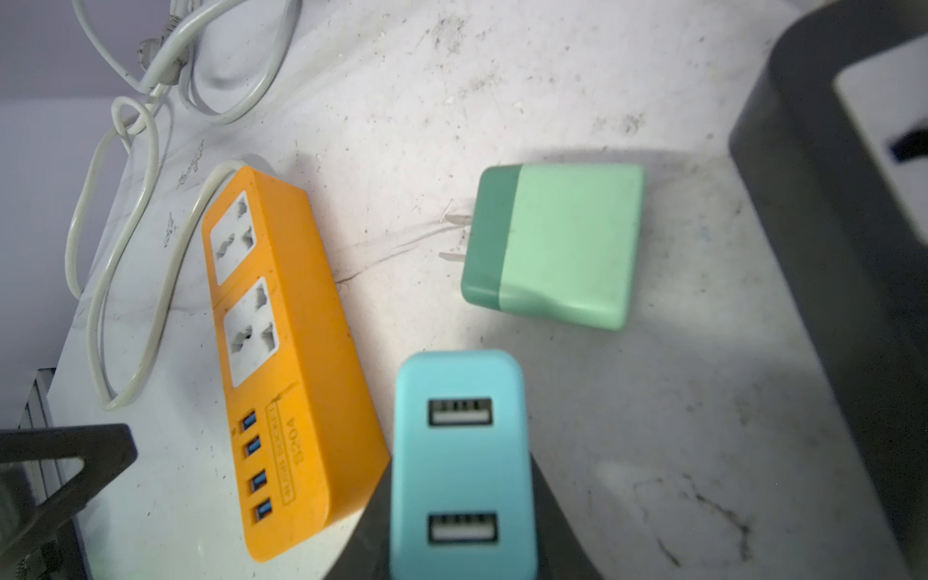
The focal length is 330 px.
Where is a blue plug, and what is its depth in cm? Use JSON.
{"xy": [462, 504], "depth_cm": 5.7}
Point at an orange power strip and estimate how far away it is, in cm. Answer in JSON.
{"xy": [311, 454], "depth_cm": 11.3}
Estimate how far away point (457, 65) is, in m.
0.148
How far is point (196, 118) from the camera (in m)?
0.288
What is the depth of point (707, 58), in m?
0.099
